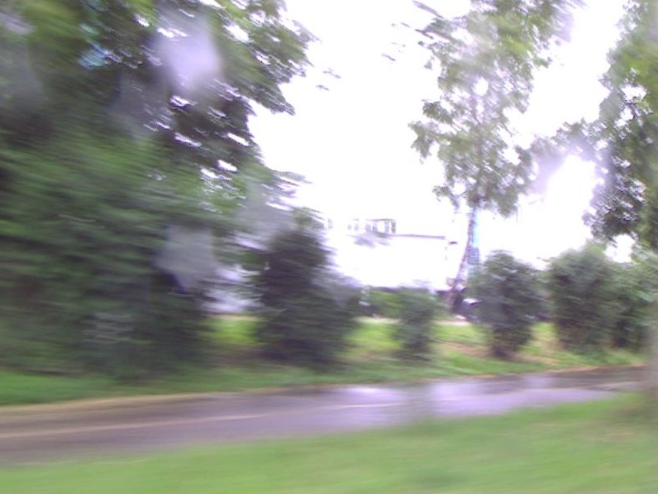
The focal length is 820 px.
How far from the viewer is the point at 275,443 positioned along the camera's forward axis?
798 cm

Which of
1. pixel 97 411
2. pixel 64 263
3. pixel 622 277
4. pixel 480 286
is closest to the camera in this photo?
pixel 97 411

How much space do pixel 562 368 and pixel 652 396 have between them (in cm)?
814

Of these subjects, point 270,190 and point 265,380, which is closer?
point 265,380

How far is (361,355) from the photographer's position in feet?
53.9

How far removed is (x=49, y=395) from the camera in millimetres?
11131

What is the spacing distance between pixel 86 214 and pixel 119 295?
120 centimetres

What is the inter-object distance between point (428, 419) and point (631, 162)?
22312 millimetres

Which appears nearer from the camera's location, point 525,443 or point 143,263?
point 525,443

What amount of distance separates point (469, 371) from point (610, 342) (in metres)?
7.26

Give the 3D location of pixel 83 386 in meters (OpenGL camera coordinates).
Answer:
(-3.30, -1.83, -11.46)

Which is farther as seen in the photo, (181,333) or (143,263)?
(181,333)

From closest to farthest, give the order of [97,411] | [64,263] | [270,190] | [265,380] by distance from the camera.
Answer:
1. [97,411]
2. [64,263]
3. [265,380]
4. [270,190]

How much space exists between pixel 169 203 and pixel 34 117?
5.81 metres

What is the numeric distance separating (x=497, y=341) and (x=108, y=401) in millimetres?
9704

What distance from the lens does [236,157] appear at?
2535 centimetres

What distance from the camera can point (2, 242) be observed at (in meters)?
12.4

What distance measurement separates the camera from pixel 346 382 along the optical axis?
45.2 ft

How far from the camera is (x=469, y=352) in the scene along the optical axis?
706 inches

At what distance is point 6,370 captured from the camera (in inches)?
468

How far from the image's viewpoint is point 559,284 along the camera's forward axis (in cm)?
1947

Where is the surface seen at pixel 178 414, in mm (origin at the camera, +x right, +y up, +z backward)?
(-1811, -1982, -10161)

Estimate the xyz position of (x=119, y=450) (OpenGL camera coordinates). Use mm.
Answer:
(-1746, -1652, -7044)
